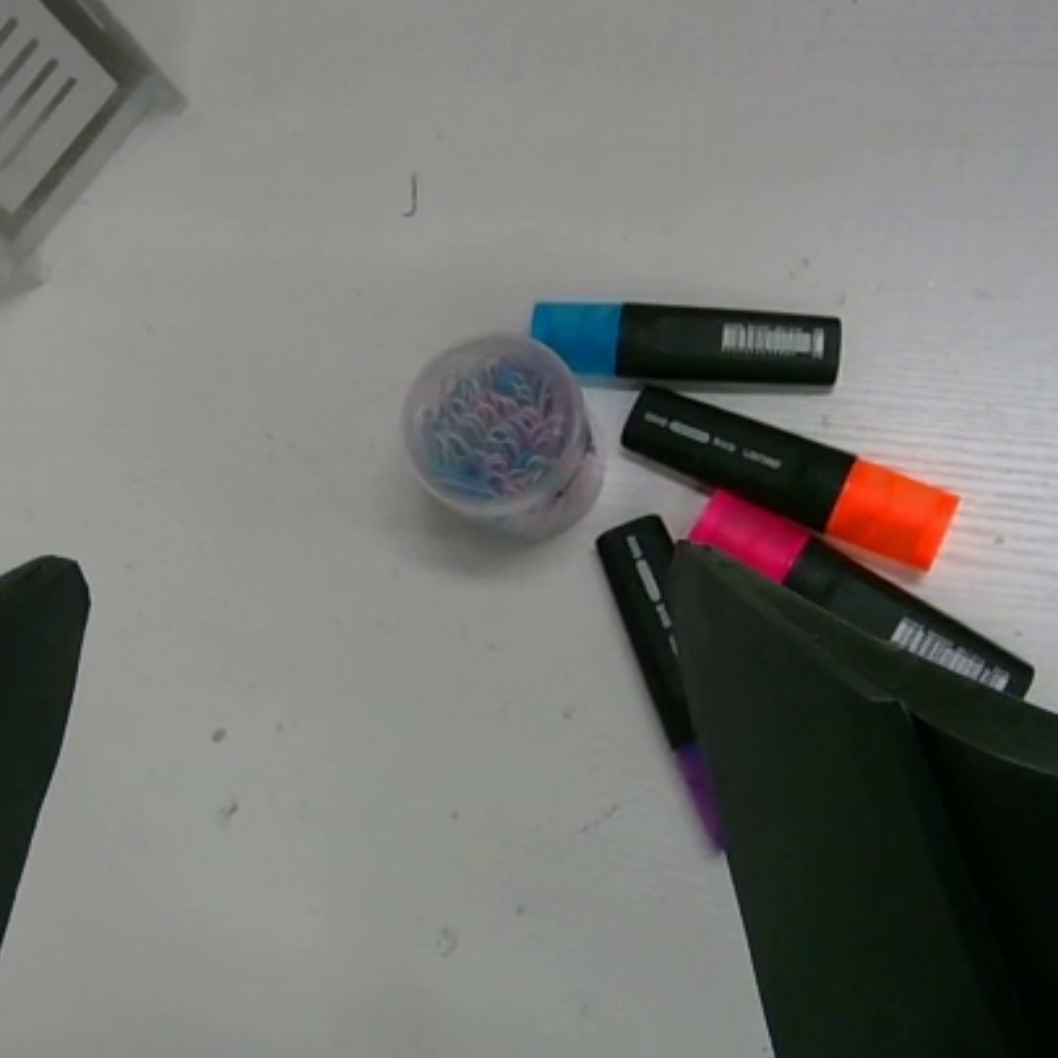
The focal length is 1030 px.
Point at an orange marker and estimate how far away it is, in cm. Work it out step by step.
Pixel: (832, 491)
Edges: (631, 416), (943, 533)
Apparent size = sqrt((943 - 631)^2 + (533 - 416)^2) = 333 px
Real size ≈ 10.3 cm
Depth = focal length * real size / apparent size = 1030 * 10.3 / 333 = 31.9 cm
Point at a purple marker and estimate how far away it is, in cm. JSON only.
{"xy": [634, 551], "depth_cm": 34.1}
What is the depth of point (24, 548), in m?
0.430
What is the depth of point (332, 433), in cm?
40.2
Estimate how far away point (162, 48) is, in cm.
48.8
